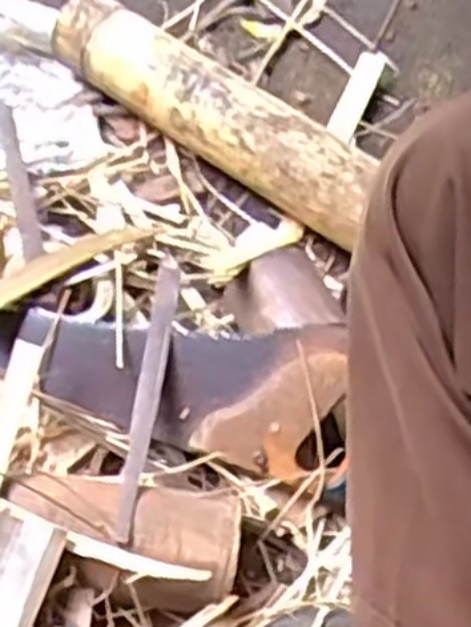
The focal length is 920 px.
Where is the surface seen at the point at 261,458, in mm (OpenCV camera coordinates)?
(19, 106, 667)

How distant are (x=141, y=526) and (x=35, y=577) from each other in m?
0.077

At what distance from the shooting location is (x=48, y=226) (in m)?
0.798

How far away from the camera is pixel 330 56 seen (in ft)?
3.217

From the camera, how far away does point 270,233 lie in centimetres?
83.9

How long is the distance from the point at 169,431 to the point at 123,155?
0.315 m

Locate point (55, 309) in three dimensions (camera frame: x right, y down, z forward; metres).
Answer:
(-0.138, -0.002, 0.705)

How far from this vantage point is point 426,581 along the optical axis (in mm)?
458

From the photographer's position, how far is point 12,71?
919 millimetres

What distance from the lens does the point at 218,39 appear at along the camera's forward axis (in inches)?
38.76

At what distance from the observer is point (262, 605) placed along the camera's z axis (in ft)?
2.098

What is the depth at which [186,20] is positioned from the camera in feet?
3.227

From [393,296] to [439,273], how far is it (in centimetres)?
3.0

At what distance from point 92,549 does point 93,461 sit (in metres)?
0.095

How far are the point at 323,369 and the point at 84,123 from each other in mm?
370

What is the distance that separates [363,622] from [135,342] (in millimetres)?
285

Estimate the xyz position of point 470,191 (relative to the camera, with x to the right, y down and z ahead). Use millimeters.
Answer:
(91, -47, 370)

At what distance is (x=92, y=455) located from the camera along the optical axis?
67.8cm
